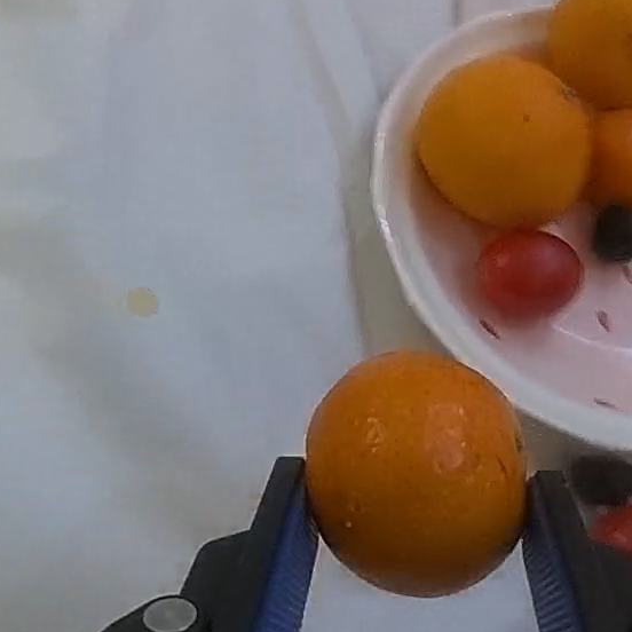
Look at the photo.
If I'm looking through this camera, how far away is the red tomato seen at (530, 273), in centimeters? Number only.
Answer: 23.8
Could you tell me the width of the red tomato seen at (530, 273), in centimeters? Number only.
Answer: 3.6
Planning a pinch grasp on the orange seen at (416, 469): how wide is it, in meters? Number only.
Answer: 0.035
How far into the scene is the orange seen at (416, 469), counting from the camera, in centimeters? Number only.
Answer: 10.4
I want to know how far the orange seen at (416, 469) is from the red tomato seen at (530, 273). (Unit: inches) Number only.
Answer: 5.7
